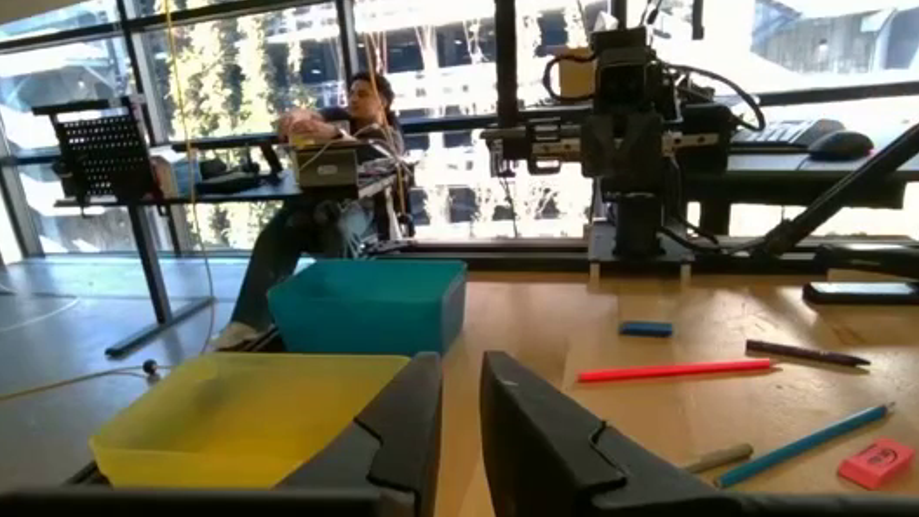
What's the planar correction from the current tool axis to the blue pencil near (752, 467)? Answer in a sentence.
To line the gripper up with the blue pencil near (752, 467) in its own frame, it should move 8.3 inches to the right and 7.2 inches down.
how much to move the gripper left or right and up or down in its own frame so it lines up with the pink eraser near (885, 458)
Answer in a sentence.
You'd move 11.4 inches to the right and 6.7 inches down.
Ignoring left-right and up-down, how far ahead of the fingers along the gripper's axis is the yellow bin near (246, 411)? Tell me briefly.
Close to 11.5 inches.
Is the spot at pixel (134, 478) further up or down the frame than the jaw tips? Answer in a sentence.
In the frame, the spot at pixel (134, 478) appears further down.
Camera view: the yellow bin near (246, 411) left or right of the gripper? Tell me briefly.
Looks like left.
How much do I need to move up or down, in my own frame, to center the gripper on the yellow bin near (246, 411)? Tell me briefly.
Estimate: 7.8 inches down.
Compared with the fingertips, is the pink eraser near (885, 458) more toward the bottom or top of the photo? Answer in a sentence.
The pink eraser near (885, 458) is closer to the bottom edge than the fingertips.
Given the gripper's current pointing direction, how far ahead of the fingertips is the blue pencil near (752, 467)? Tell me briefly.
Roughly 8.0 inches ahead of the tips.
